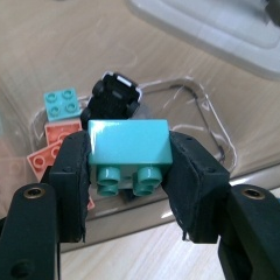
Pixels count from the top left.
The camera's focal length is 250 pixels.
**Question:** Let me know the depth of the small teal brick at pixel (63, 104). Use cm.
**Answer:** 23.8 cm, roughly.

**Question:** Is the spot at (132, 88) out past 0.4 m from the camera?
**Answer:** no

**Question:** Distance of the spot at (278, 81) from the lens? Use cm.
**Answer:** Close to 32.7 cm.

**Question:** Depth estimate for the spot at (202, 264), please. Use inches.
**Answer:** It's 9.1 in away.

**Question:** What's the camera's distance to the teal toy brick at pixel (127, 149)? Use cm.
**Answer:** Its depth is about 9.7 cm.

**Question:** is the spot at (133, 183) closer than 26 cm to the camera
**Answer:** yes

